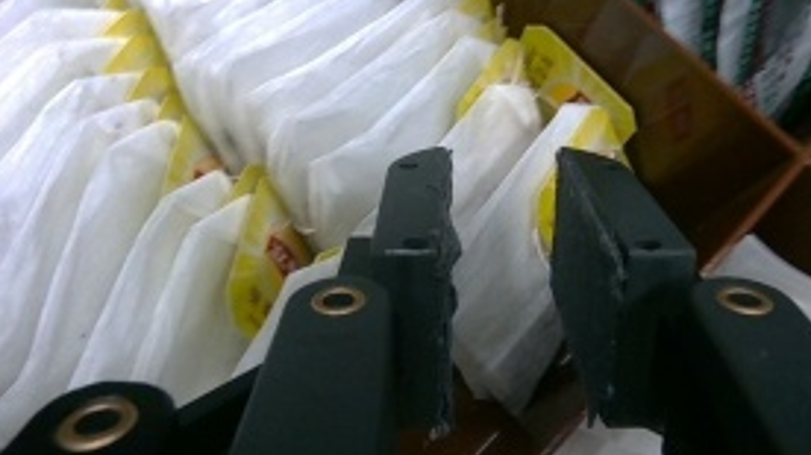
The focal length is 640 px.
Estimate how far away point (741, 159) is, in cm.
11.6
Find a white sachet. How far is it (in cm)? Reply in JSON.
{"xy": [512, 253], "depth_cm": 11.6}
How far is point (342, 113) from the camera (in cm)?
11.4
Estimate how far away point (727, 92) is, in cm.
11.3
